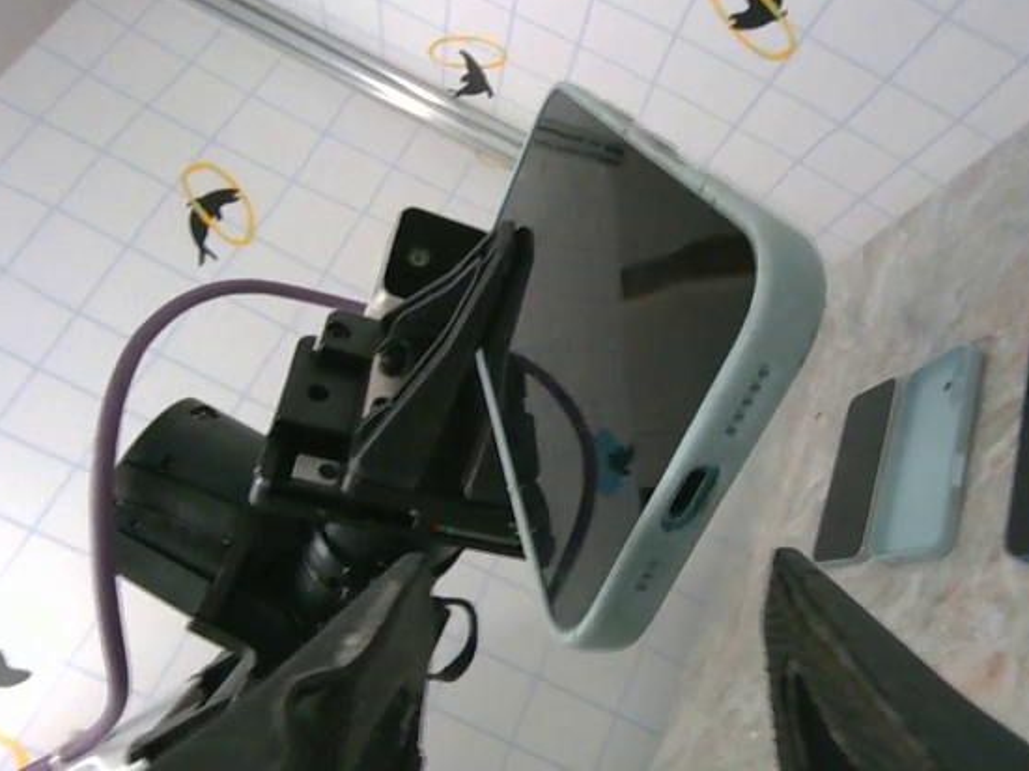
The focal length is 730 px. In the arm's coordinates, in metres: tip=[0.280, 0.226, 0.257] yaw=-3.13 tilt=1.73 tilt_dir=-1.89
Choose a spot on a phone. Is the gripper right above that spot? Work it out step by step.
Phone: pixel (617, 342)
Spot straight below the gripper: right of the picture
Error right in the picture: about 0.027 m (measured parallel to the ground, though from here the point appears left of the landing spot)
Error up in the picture: about 0.032 m
Picture right, in the arm's axes = (cos(yaw), sin(yaw)) = (cos(-3.13), sin(-3.13)) = (-1.000, -0.012)
Picture up, in the arm's axes = (-sin(yaw), cos(yaw)) = (0.012, -1.000)
Move = error right * picture right + error up * picture up = 0.027 * (-1.000, -0.012) + 0.032 * (0.012, -1.000) = (-0.027, -0.032) m
Goal = tip + move = (0.280, 0.226) + (-0.027, -0.032) = (0.253, 0.194) m
Length of the move = sqrt((-0.027)^2 + (-0.032)^2) = 0.042 m
Lined up (within 0.02 m)? 0.042 >= 0.02, so no
